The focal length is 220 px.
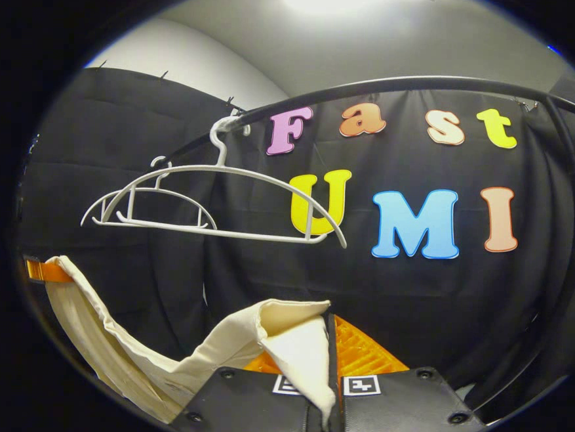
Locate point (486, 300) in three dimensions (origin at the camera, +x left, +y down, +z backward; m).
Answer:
(-0.719, 0.354, -0.442)

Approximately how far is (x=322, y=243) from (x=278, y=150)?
578 mm

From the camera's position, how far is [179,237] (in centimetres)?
100.0

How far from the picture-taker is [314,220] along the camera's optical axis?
0.831 m

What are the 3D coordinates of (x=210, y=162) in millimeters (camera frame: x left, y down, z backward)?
(477, -365, -1179)

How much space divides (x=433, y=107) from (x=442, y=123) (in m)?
0.121

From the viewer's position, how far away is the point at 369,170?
77.7 cm

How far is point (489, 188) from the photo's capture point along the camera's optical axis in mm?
518

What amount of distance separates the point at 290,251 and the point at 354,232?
0.916 ft

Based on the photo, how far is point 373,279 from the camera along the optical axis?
67.8 cm

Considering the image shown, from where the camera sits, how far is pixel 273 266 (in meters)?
0.875

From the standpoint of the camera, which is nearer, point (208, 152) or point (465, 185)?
point (465, 185)

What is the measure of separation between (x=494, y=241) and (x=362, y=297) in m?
0.577

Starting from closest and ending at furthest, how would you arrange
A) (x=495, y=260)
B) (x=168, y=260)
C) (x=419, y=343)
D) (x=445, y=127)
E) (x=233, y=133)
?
(x=495, y=260)
(x=419, y=343)
(x=445, y=127)
(x=168, y=260)
(x=233, y=133)

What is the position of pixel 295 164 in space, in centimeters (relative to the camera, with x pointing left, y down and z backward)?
(-3.0, -27.2, -95.1)

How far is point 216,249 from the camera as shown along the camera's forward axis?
41.38 inches

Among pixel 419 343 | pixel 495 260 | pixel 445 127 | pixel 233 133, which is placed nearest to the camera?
pixel 495 260

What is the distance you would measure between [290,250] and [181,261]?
0.593m

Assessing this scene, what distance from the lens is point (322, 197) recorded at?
0.854 meters

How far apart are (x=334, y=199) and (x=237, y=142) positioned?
2.473 ft

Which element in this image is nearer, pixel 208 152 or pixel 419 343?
pixel 419 343

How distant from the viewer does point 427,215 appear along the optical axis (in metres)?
0.633
